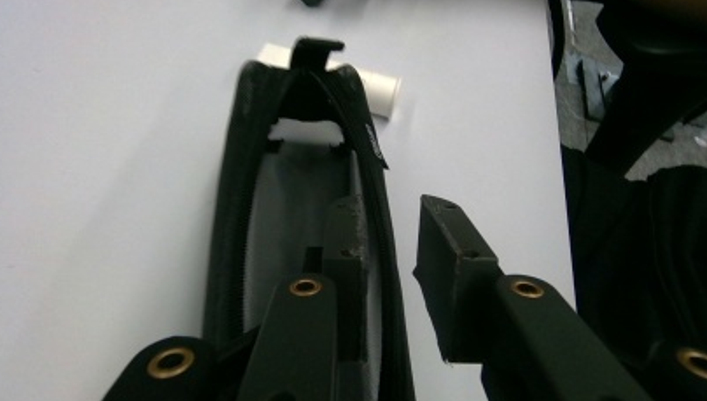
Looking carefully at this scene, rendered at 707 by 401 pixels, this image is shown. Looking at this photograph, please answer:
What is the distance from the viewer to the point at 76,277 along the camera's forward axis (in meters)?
0.177

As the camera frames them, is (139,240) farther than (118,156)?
No

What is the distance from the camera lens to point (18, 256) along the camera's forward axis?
0.178 m

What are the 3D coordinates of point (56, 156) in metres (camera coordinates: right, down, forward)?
(-0.161, -0.024, 0.207)

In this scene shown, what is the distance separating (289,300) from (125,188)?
6.88 inches

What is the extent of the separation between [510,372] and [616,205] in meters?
0.353

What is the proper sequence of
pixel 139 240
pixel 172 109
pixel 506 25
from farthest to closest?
pixel 506 25 > pixel 172 109 > pixel 139 240

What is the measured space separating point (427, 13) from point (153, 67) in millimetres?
212

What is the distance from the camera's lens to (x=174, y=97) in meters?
0.236

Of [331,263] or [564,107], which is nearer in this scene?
[331,263]

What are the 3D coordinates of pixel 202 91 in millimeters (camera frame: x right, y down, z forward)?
(-95, -68, 241)

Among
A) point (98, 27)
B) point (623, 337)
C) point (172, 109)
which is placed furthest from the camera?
point (623, 337)

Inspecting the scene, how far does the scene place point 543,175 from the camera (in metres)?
0.239

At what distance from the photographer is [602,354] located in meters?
0.055

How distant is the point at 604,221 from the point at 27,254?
0.409 meters

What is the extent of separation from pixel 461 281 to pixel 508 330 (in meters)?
0.014

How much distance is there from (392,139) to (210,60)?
13.3cm

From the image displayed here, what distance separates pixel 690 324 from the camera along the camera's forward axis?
0.890ft

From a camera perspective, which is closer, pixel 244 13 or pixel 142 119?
pixel 142 119

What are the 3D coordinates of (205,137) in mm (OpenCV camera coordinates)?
(-87, -37, 224)

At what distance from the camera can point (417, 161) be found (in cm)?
23.2

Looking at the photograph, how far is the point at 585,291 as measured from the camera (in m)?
0.303

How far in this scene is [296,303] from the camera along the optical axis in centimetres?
6.7
